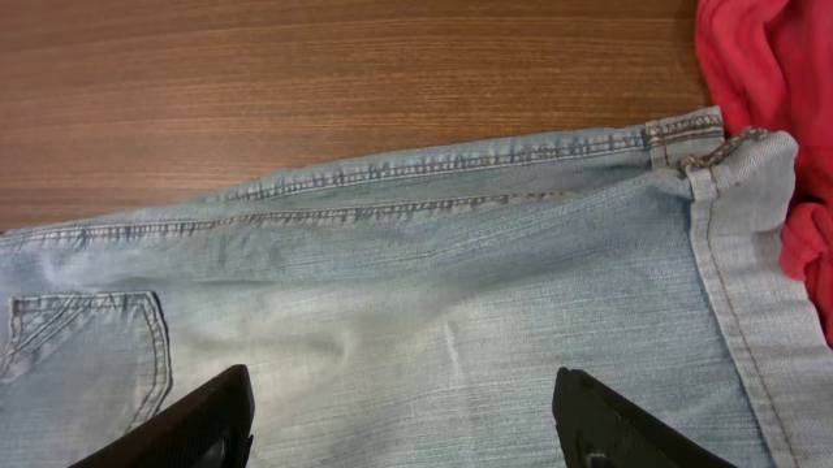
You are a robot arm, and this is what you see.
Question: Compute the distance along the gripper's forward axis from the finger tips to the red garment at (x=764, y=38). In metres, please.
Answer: Approximately 0.151 m.

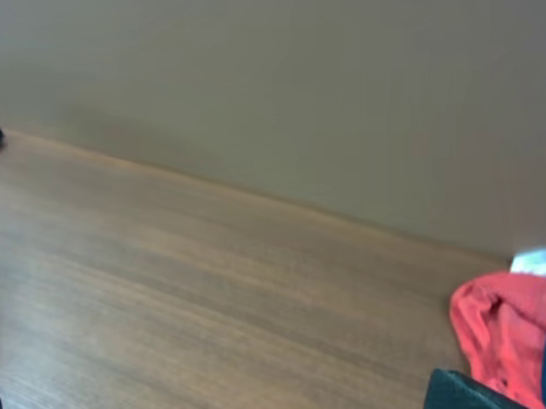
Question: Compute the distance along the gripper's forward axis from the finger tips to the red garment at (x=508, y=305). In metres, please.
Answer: Approximately 0.295 m.

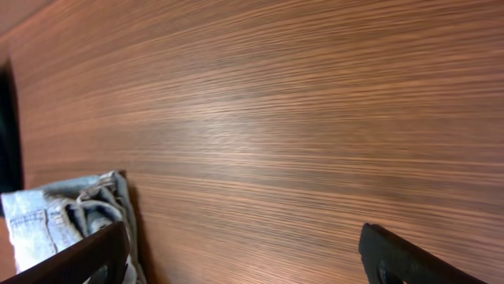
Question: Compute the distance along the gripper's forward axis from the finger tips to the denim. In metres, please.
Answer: Approximately 0.130 m.

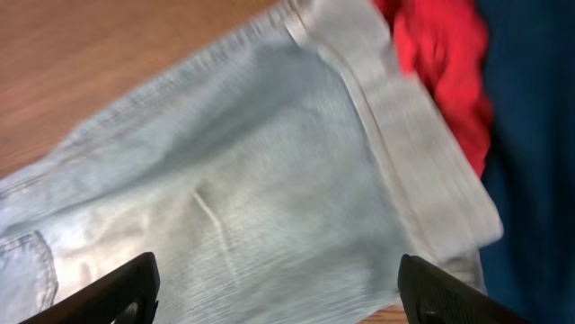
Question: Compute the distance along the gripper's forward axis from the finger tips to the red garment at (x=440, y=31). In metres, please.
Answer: Approximately 0.099 m.

